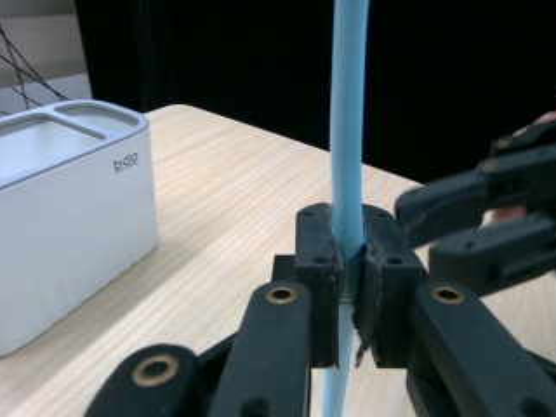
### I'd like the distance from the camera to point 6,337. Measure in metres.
0.233 m

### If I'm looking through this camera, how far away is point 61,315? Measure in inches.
10.3 in

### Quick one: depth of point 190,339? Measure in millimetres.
261 mm

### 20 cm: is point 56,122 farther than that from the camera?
yes

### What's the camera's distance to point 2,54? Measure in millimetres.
1354 mm

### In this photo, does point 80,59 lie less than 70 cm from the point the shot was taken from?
no

